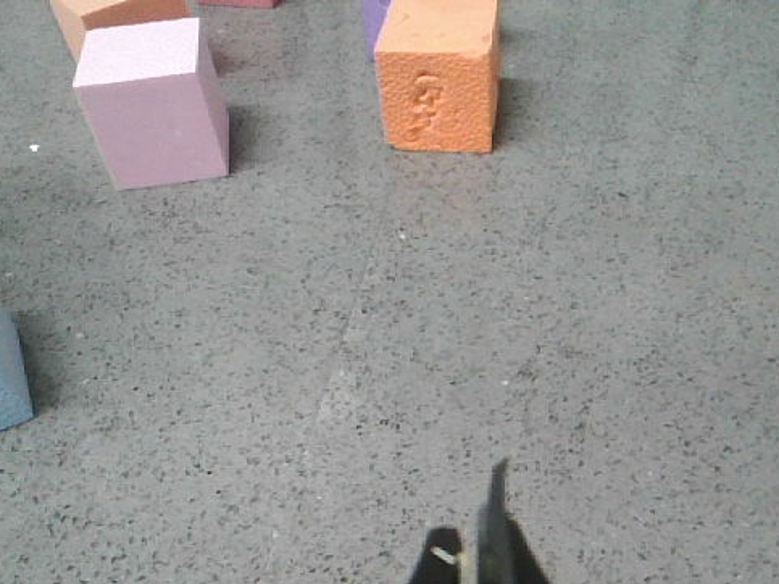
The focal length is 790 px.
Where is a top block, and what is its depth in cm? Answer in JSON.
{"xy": [436, 49], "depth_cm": 40.8}
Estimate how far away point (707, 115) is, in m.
0.465
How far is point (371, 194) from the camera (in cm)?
42.8
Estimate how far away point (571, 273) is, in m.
0.381
